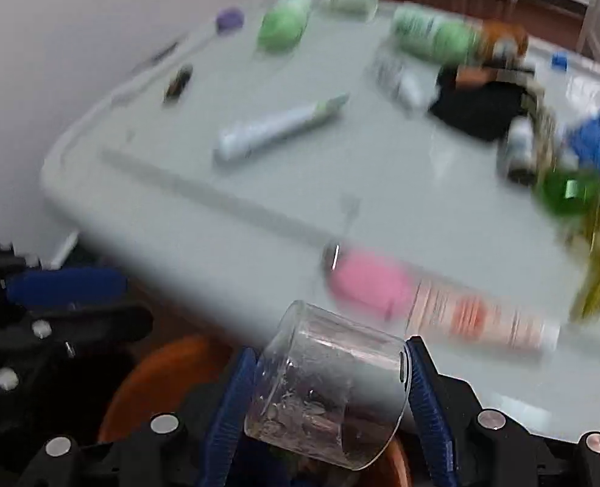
| measured depth of the spot at 243,115 | 12in |
| Euclidean the spot at 322,330–the spot at 405,13 | 14in |
| depth diff the spot at 161,379 - the spot at 515,207 | 2in |
| the spot at 583,304 depth estimate | 7in |
